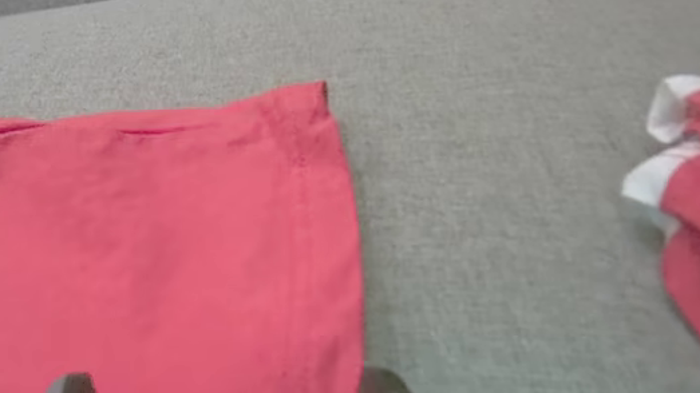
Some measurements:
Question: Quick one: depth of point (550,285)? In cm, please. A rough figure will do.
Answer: about 17 cm

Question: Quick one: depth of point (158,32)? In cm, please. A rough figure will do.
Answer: about 28 cm

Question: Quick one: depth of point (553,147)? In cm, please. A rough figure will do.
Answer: about 21 cm

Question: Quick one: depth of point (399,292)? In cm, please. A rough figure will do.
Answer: about 17 cm

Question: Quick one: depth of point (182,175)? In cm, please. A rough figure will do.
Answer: about 19 cm

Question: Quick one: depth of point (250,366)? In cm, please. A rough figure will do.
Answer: about 14 cm

